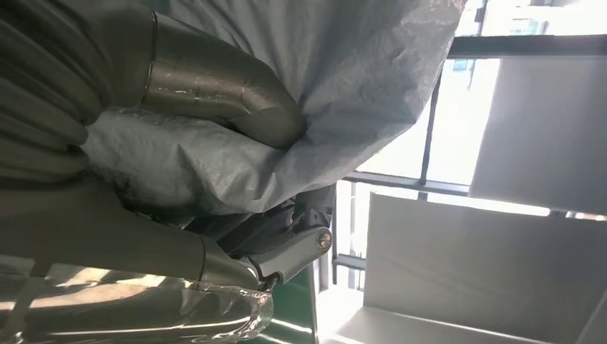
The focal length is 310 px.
### How far into the scene is pixel (518, 24), counting from the camera (meters)? No need to be exact.
Depth: 1.9 m.

### Quick one: depth of pixel (582, 21) (meters)? No need to be exact.
Estimated at 1.7 m.

### Estimate the real-world distance between pixel (518, 24) and pixel (582, 21). Measure in meters. No need to be exact.
Close to 0.3 m.

